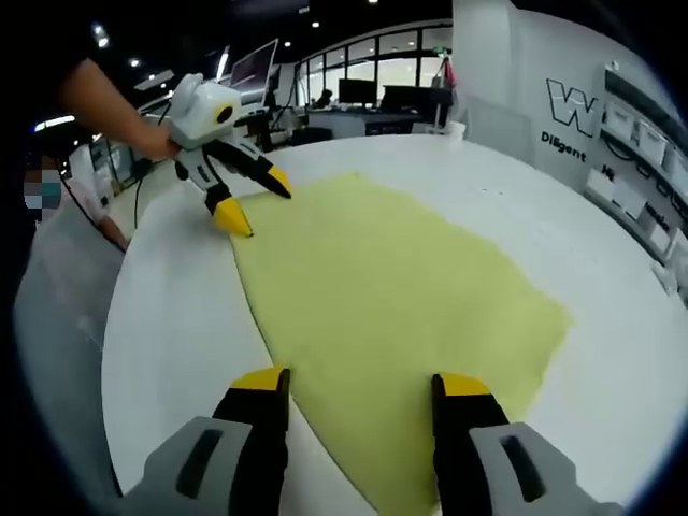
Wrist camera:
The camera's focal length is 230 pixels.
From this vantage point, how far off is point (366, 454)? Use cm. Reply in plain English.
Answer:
The camera's distance to point (366, 454) comes out to 8.8 cm.
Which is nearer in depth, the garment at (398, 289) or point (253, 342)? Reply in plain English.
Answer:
Of the garment at (398, 289) and point (253, 342), nearest the camera position is point (253, 342).
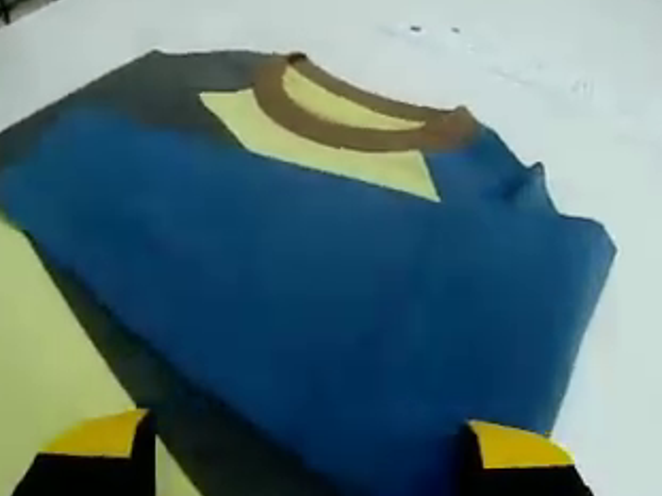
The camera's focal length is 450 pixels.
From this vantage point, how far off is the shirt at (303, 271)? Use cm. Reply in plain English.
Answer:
The camera's distance to the shirt at (303, 271) comes out to 17.6 cm.
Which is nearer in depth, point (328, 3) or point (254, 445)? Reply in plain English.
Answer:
Of point (328, 3) and point (254, 445), nearest the camera position is point (254, 445).
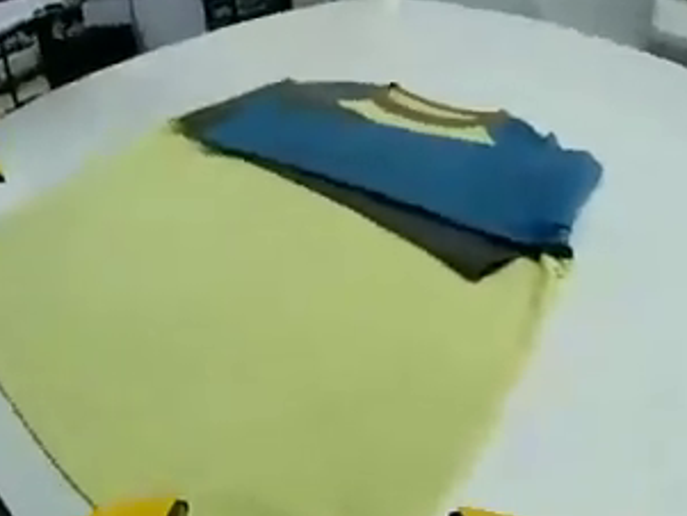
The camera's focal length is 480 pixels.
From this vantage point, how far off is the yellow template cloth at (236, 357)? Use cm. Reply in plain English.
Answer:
The camera's distance to the yellow template cloth at (236, 357) comes out to 21.5 cm.
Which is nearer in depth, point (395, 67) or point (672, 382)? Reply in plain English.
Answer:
Of point (395, 67) and point (672, 382), nearest the camera position is point (672, 382).
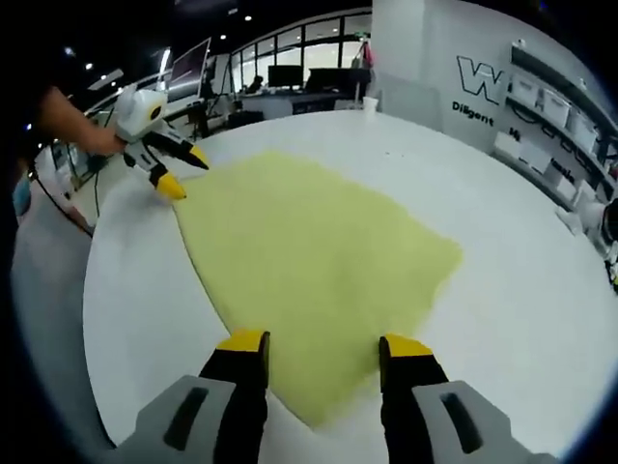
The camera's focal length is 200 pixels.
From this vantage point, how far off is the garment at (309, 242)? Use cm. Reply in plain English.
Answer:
The camera's distance to the garment at (309, 242) comes out to 19.0 cm.
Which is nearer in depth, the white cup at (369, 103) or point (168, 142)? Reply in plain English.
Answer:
Of the white cup at (369, 103) and point (168, 142), nearest the camera position is point (168, 142).
